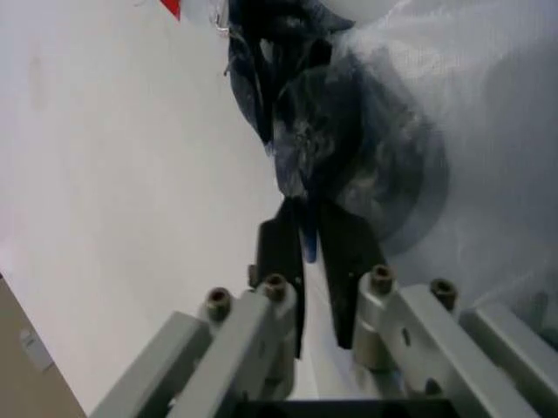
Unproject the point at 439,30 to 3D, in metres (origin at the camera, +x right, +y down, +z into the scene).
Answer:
(0.064, -0.053, 0.108)

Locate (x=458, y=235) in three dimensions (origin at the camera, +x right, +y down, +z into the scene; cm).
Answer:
(7.5, 0.7, 11.3)

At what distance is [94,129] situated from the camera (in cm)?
29.2

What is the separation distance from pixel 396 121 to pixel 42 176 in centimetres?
46.6

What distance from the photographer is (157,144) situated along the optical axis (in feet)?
0.801

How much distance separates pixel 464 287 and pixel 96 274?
42.9 cm

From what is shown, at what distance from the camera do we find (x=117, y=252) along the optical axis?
0.340 meters

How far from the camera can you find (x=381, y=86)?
0.118 m

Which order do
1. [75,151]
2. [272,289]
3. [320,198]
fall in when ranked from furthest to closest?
[75,151] → [320,198] → [272,289]

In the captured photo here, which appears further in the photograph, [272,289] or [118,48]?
[118,48]

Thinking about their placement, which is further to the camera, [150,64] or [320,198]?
[150,64]

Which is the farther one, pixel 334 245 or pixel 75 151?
pixel 75 151

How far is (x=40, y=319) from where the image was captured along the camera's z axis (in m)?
0.611

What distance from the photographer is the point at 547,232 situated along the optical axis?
0.324ft

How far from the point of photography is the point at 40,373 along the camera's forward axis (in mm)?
1625

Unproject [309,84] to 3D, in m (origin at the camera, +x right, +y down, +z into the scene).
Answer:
(0.014, -0.039, 0.115)

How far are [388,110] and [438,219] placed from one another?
4.0 cm

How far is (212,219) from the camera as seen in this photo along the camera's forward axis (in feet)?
0.762

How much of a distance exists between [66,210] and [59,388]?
1761 millimetres

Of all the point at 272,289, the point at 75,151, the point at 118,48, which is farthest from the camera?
the point at 75,151

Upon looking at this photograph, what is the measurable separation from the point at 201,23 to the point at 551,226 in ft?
0.640

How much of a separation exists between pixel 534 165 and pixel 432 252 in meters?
0.041

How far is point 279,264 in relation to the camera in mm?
98
